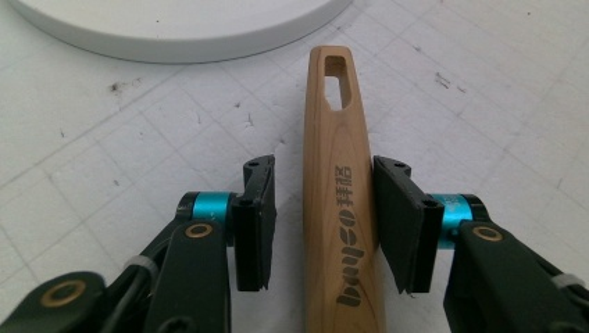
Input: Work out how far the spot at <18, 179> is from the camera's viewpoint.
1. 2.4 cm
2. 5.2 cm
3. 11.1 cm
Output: 3
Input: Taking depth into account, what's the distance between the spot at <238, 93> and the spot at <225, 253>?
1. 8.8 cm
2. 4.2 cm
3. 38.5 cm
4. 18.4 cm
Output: 1
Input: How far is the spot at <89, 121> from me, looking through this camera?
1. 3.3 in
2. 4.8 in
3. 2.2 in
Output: 2
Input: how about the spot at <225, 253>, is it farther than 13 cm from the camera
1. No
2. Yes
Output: 1
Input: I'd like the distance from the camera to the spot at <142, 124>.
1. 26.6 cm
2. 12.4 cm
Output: 2
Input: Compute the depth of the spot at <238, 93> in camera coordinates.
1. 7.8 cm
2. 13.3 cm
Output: 2
